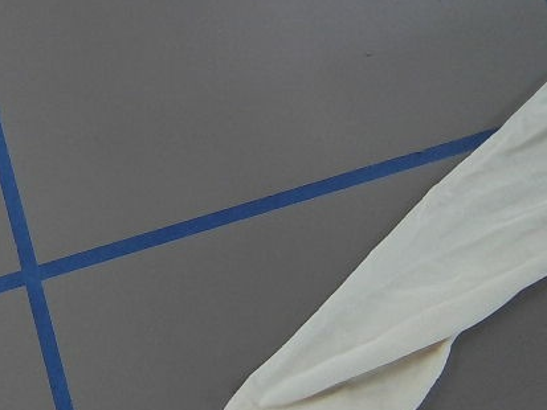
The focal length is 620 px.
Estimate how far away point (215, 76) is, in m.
0.418
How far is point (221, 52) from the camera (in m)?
0.422
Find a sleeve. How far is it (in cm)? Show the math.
Location: (539, 196)
Edges: (418, 202), (509, 299)
Size in pixels = sqrt((509 - 418)**2 + (299 - 202)**2) = 133 px
Actual size ~ 7.9 cm
Distance = focal length * actual size / size in pixels = 620 * 7.9 / 133 = 36.8 cm
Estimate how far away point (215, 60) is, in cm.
42.1
